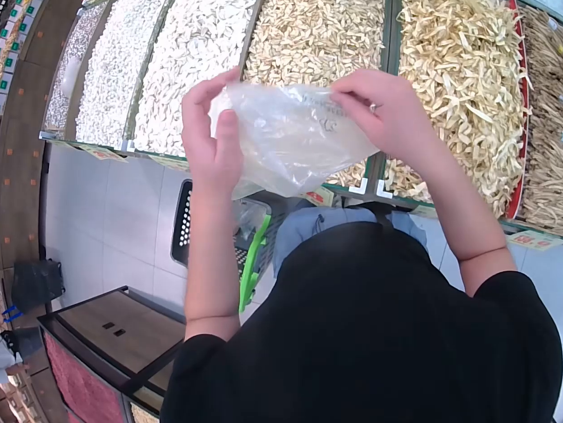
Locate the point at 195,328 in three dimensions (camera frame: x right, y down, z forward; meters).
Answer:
(-0.125, 0.172, 0.371)

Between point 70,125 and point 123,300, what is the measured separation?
1.087 m

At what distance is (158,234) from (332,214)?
1493 mm

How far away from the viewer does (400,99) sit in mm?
244

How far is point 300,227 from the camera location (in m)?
0.727

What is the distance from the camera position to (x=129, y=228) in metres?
1.830

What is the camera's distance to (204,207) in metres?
0.327

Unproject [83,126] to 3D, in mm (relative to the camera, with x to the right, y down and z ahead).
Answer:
(-816, -337, 890)

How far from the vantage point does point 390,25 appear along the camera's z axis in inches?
24.90

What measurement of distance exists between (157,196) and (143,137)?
3.468ft

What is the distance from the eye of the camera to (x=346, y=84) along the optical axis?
264mm

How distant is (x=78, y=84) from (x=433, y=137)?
1.277 metres

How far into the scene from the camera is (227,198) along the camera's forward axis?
1.071 feet

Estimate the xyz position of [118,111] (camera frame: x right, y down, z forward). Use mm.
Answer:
(-593, -356, 838)

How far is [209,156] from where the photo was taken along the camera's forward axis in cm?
27.9

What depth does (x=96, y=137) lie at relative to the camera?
2.807 feet

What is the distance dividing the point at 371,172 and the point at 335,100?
43.1 cm
